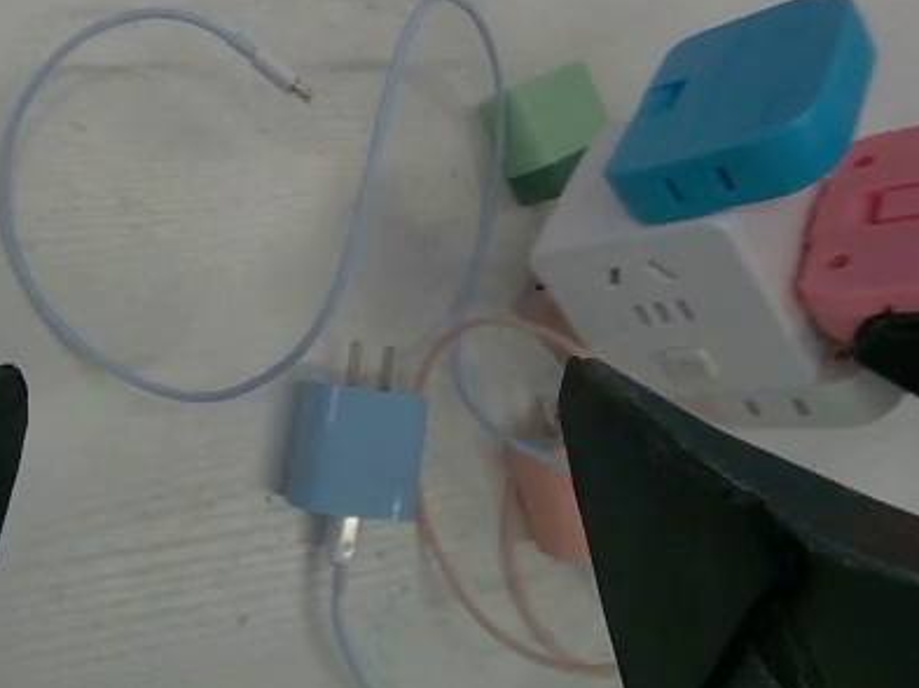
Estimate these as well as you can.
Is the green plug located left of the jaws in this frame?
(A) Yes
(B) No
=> B
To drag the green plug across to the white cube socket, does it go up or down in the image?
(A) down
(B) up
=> A
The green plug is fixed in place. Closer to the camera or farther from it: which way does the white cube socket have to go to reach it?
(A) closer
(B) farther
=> B
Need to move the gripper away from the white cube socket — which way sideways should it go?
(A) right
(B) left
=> B
